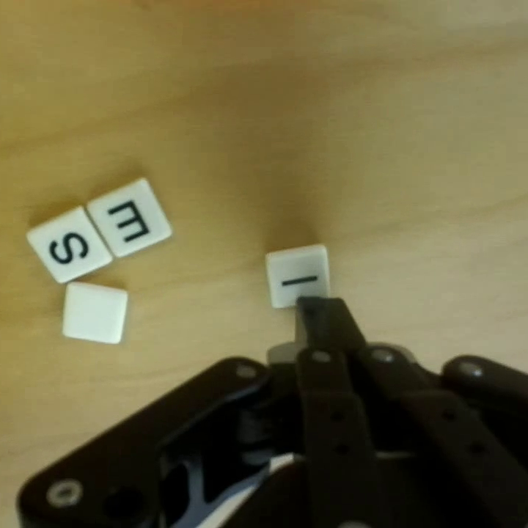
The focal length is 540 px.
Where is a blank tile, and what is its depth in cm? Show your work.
Location: (95, 313)
Endpoints: (64, 308), (125, 318)
Span in pixels = √((125 − 64)² + (318 − 308)²) = 62 px
True span ≈ 1.9 cm
Depth = focal length × true span / span in pixels = 540 × 1.9 / 62 = 16.5 cm
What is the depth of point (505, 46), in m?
0.141
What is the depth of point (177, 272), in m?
0.169
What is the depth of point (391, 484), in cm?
8.8
